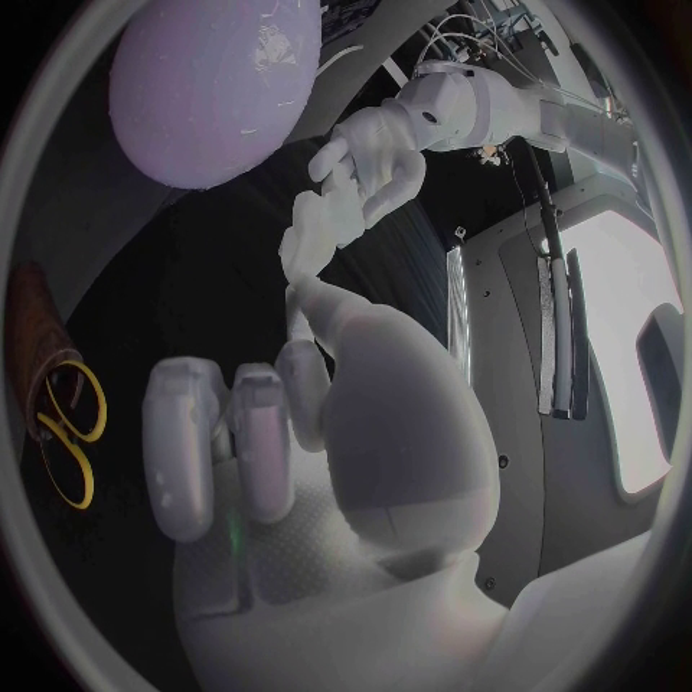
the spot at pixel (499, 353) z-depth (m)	1.40
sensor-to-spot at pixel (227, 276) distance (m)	0.55
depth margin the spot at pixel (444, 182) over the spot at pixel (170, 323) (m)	1.54
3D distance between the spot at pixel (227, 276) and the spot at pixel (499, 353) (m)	1.99
